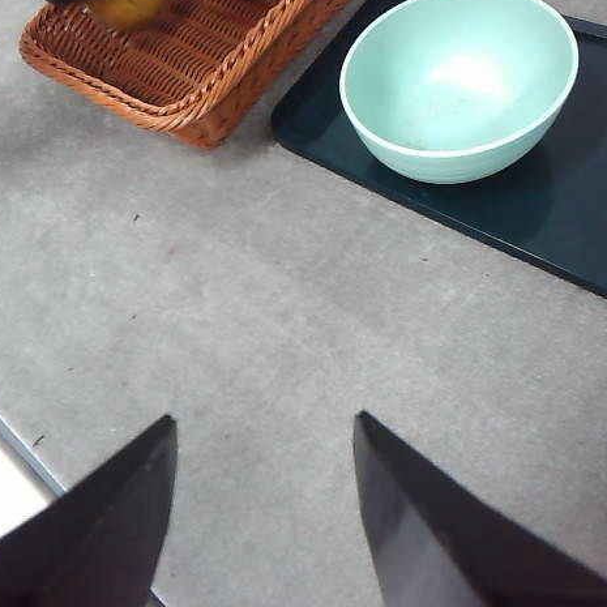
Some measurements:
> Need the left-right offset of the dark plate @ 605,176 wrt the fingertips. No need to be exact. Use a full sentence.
The sideways correction needed to align the end effector with the dark plate @ 605,176 is 19 centimetres to the right.
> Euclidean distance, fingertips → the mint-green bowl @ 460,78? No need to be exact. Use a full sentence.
The distance separating the mint-green bowl @ 460,78 from the fingertips is 32 centimetres.
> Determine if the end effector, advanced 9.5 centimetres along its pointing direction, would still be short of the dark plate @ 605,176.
yes
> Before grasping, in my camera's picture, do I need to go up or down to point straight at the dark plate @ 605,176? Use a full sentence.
In the gripper's camera frame, the direction toward the dark plate @ 605,176 is up.
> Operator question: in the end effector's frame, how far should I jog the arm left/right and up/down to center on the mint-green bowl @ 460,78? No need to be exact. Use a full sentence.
The alignment correction needed for the mint-green bowl @ 460,78 in the gripper's frame is 12 centimetres to the right and 6 centimetres up.
